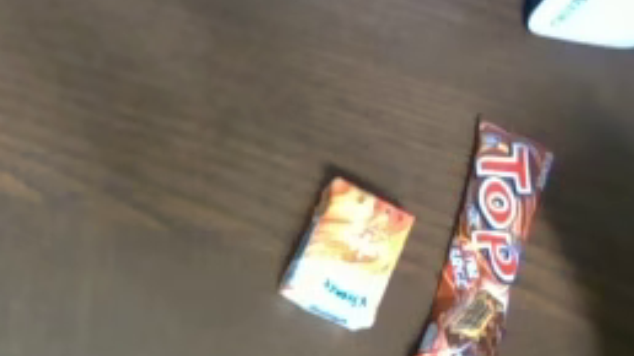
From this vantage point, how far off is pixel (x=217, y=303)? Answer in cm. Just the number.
46.7
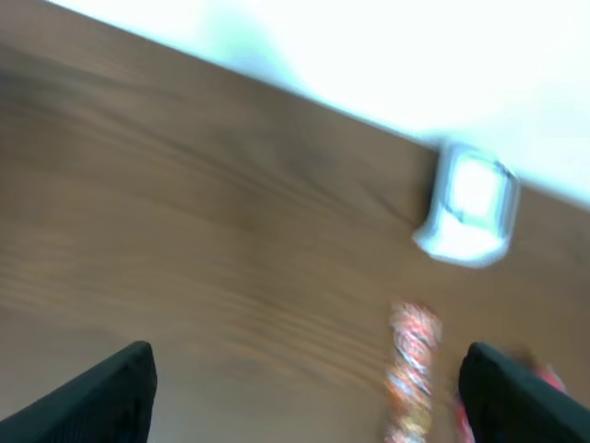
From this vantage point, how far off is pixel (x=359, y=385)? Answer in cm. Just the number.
44.7
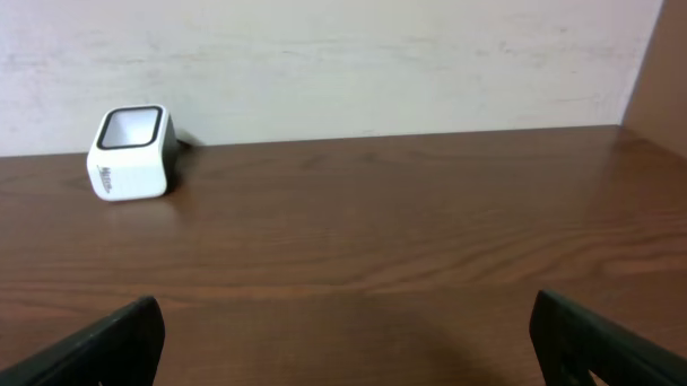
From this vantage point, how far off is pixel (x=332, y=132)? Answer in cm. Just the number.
59.7
